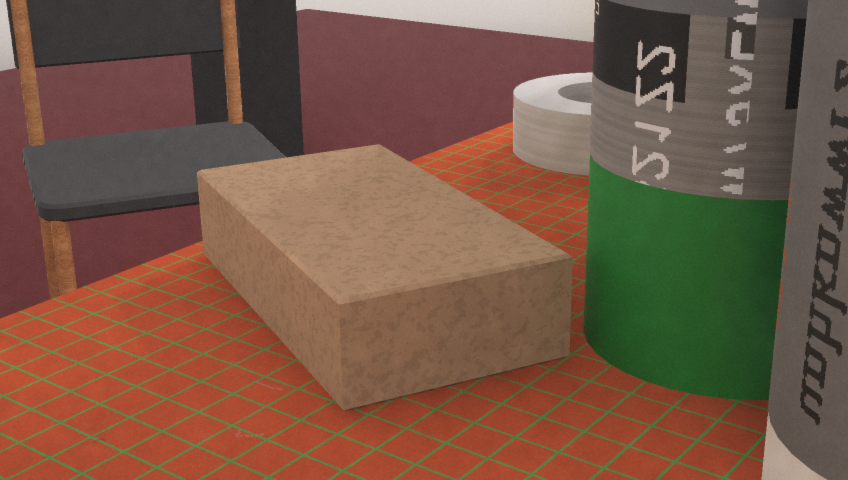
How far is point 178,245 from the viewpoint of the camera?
299.9 centimetres

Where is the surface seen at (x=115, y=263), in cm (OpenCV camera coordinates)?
(-76.0, 5.8, 288.6)

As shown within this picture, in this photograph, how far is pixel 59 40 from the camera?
2160mm

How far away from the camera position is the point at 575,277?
11.08 inches

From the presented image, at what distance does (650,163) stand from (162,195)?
1.764 m

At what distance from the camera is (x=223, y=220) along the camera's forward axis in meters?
0.275

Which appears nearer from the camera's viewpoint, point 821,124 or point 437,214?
point 821,124

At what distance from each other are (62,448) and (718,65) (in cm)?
13.4

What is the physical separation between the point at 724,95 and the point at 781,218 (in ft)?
0.082

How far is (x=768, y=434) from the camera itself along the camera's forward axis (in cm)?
18.6

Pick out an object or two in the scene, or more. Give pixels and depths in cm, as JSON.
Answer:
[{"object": "box", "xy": [384, 272], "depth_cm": 22.4}]

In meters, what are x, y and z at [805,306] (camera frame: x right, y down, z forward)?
(0.055, 0.010, 0.168)

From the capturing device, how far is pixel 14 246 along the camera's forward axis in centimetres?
300.9

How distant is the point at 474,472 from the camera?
20.0 centimetres

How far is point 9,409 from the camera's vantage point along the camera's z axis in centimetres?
22.3

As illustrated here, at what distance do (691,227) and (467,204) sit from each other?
0.202ft

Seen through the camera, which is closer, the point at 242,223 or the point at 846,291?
the point at 846,291
